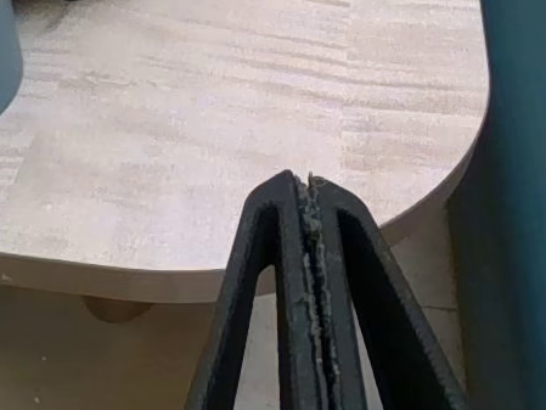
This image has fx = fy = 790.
Guess how far pixel (63, 194) is from the lens. [mm] Answer in JSON.
=> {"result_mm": 315}
How far away from the viewer does pixel (120, 207) sit? [mm] Answer in JSON.
=> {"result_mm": 312}
Estimate how far from the lens pixel (484, 83) is. [mm] Answer in JSON.
=> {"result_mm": 387}
Give the depth of pixel (184, 69) relative to the camera. [mm] Answer in JSON.
=> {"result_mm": 376}
How far apart are pixel (184, 69) and pixel (490, 256) in real space, point to point? [mm] Answer in JSON.
=> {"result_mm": 545}
What's the depth of pixel (12, 185) in this frame? [mm] Answer in JSON.
=> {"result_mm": 316}
Could you estimate how far pixel (65, 41) is from the camera? [mm] Answer in JSON.
=> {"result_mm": 385}
